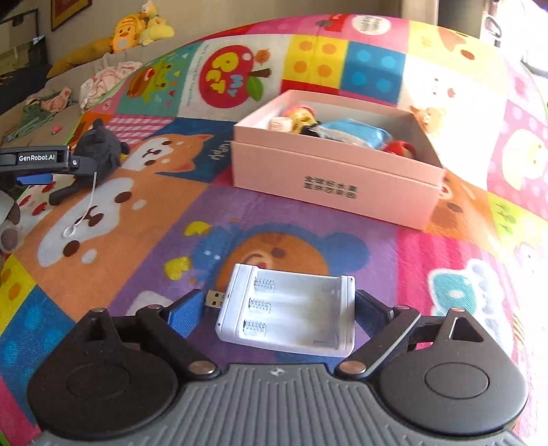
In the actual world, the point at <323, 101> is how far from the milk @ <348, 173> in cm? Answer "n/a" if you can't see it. n/a
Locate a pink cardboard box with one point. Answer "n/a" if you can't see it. <336, 185>
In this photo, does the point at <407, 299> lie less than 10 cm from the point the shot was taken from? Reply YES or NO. NO.
